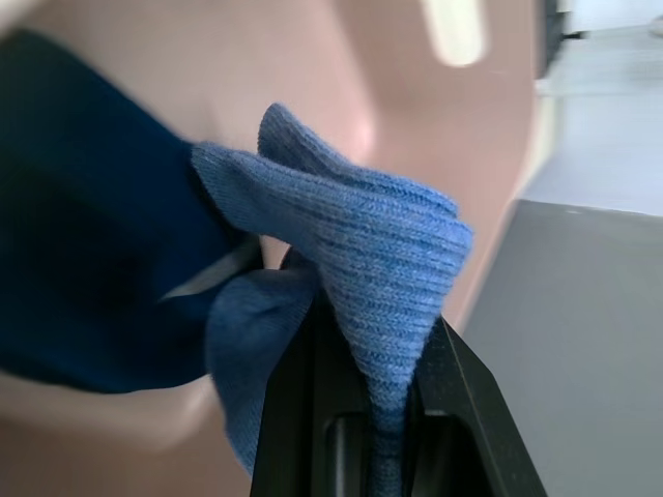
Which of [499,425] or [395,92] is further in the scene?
[395,92]

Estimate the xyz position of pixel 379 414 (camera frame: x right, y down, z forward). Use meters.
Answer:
(0.007, 0.025, 0.061)

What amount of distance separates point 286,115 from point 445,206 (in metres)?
0.04

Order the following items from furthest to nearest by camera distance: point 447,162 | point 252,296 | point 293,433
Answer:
1. point 447,162
2. point 252,296
3. point 293,433

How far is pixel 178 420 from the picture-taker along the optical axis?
0.17m

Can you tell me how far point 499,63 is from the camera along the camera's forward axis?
0.19 metres

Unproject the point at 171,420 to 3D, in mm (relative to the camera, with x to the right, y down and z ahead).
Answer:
(-66, 71, 166)

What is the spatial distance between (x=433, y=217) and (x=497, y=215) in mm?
150

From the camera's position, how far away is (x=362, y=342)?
61 millimetres

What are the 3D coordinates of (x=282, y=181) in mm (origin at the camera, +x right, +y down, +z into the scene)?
(-8, -12, 71)

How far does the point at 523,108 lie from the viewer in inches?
7.75

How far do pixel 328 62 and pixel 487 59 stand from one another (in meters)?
0.08

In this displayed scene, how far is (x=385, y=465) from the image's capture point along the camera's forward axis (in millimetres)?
62

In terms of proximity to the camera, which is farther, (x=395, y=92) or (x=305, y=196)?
(x=395, y=92)

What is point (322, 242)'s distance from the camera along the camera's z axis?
6.3cm

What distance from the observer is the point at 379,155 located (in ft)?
0.78

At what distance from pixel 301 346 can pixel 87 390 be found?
4.39 inches

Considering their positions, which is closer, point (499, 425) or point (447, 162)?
point (499, 425)

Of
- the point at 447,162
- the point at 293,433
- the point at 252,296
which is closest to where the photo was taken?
the point at 293,433

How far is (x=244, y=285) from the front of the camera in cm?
11.9

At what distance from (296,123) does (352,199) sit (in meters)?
0.03

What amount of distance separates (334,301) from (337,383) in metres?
0.01

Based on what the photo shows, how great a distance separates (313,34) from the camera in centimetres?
19.3
